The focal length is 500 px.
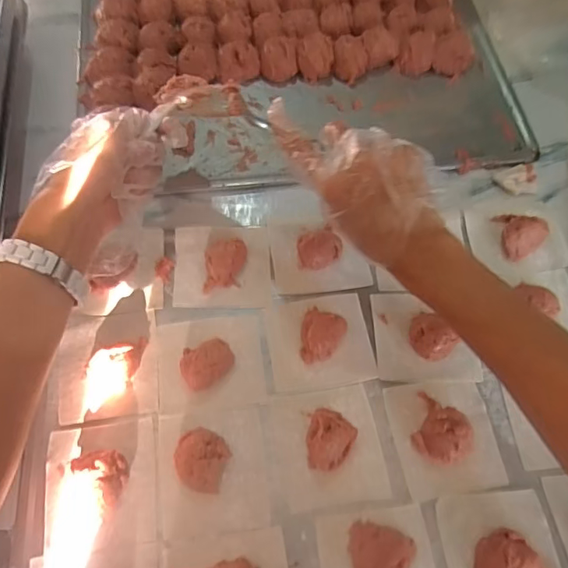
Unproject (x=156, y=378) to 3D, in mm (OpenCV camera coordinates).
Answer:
(-100, 74, 393)

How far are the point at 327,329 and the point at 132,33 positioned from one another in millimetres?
375

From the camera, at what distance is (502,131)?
1.673 feet

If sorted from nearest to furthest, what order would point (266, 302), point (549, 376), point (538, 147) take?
1. point (549, 376)
2. point (266, 302)
3. point (538, 147)

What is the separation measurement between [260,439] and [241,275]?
0.449 feet

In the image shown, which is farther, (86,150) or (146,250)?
(146,250)

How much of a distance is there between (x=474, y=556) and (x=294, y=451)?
138 mm

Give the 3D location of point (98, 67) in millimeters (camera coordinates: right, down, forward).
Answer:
(-189, -220, 497)

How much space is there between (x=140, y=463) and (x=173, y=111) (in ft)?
0.886

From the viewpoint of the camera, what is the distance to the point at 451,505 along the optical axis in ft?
1.207

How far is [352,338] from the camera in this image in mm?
417

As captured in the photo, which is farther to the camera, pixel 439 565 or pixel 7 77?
pixel 7 77

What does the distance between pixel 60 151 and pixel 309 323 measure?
0.220 m

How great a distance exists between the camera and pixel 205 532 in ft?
1.150

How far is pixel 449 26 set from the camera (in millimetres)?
545

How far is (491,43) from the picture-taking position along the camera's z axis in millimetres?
568

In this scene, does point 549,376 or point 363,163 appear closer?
point 549,376

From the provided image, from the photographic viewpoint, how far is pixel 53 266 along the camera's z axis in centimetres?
29.8

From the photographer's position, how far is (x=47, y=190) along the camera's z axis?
0.313 metres

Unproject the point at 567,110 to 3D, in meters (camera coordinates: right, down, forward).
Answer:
(0.295, -0.181, 0.530)

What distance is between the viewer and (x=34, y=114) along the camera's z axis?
498mm

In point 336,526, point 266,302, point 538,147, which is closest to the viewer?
point 336,526

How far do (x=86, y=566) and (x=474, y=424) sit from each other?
295mm
